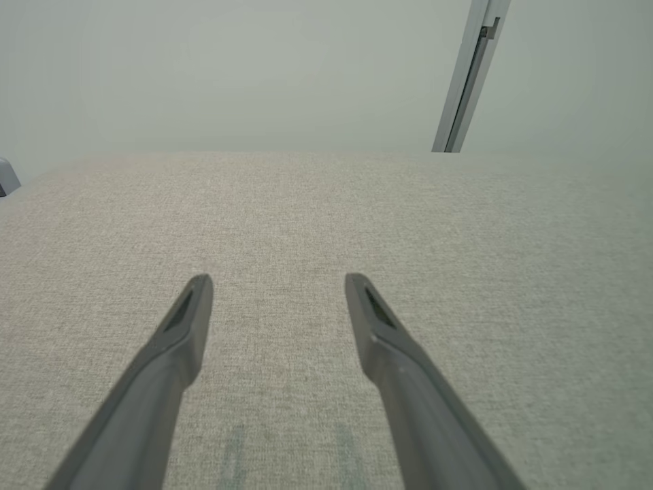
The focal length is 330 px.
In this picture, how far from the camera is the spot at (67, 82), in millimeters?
approx. 588mm
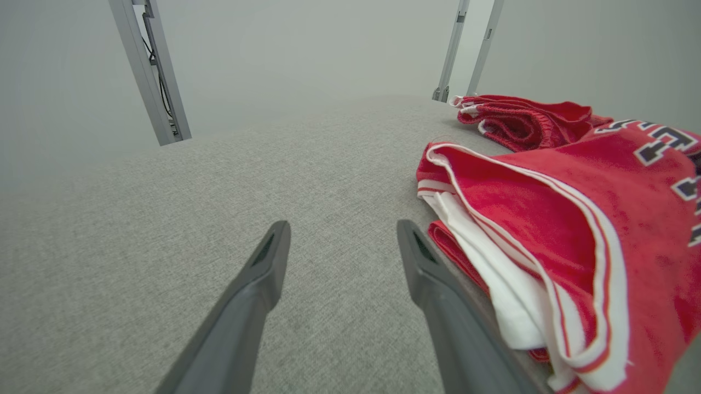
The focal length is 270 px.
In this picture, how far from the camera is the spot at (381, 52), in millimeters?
approx. 807mm
